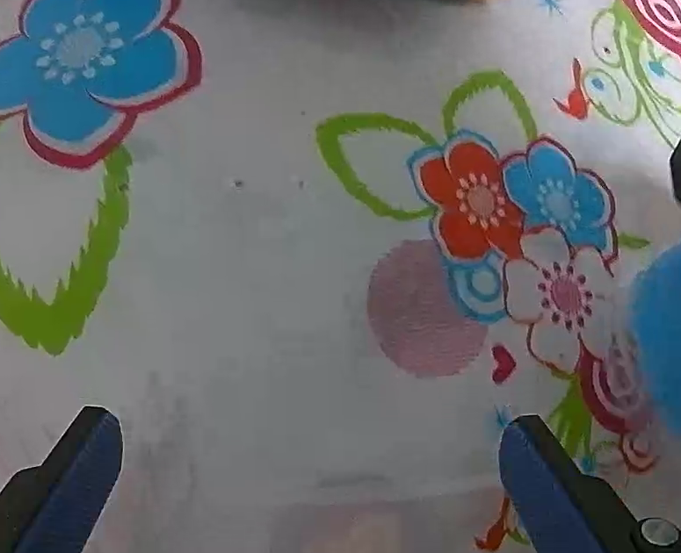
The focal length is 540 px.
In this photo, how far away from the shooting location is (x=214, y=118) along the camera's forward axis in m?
0.158

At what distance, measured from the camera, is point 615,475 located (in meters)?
0.138

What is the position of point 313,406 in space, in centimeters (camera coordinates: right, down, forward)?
(-0.7, 3.3, 13.5)

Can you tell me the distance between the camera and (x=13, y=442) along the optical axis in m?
0.120

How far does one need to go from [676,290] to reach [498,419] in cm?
5.9

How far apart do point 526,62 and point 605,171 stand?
5.0cm

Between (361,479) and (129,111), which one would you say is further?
(129,111)

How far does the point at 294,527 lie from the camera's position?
0.124 metres

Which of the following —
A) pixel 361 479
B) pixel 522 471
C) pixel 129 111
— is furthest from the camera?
pixel 129 111

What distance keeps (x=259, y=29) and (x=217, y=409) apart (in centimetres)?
12.5

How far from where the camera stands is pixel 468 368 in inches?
5.63

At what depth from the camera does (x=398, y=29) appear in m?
0.179

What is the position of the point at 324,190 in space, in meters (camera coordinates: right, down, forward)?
(-0.004, -0.025, 0.154)

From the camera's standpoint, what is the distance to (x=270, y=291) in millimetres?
143

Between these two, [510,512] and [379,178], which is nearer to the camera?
[510,512]

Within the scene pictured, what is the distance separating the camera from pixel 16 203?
14.0 centimetres

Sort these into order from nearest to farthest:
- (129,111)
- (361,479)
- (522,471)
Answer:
1. (522,471)
2. (361,479)
3. (129,111)

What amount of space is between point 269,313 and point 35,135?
0.095 meters

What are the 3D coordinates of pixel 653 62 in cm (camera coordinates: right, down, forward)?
(13.9, -9.3, 19.6)

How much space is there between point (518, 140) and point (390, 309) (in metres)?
0.075

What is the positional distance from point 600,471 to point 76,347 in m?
0.151

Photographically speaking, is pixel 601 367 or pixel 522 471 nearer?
pixel 522 471

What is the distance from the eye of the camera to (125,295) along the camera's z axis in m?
0.137
